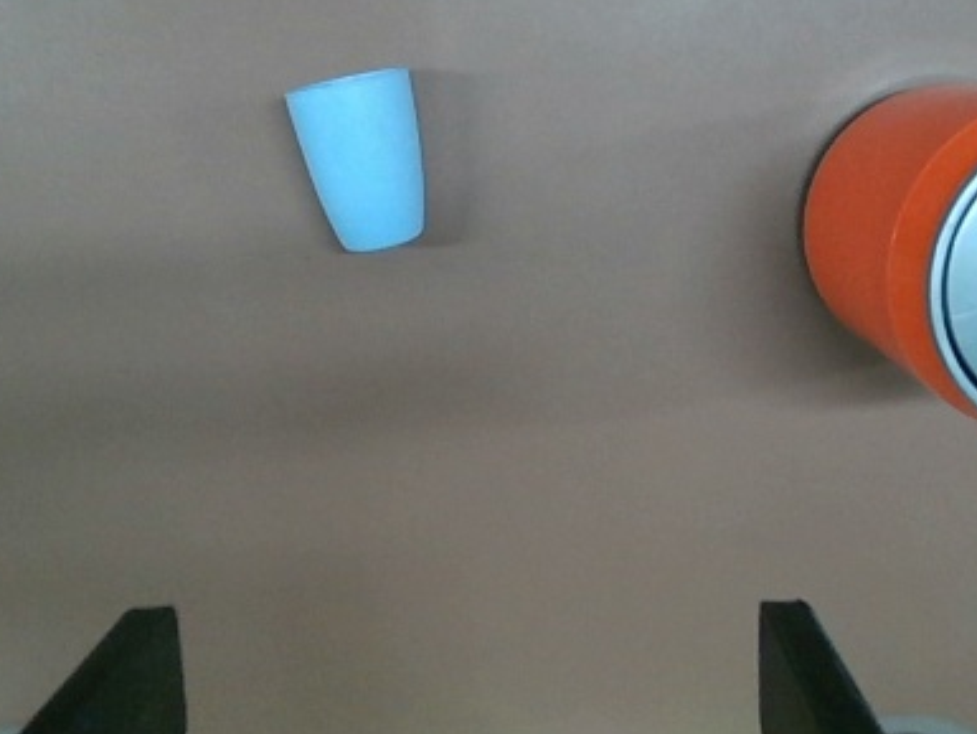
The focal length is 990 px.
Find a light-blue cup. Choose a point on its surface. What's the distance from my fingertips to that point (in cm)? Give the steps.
Where the fingertips would meet: at (472, 618), depth ≈ 16.4 cm
Light-blue cup: at (359, 118), depth ≈ 58.4 cm
Forward = object depth − fingertip depth = 58.4 − 16.4 = 42.0 cm
Right of the fingertips ≈ -9.5 cm
Down from the fingertips ≈ -14.4 cm
Distance = √(forward² + right² + down²) = √(42.0² + (-9.5)² + (-14.4)²) = 45.4 cm
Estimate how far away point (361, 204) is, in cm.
60.5
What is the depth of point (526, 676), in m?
0.741
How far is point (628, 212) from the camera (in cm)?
66.7
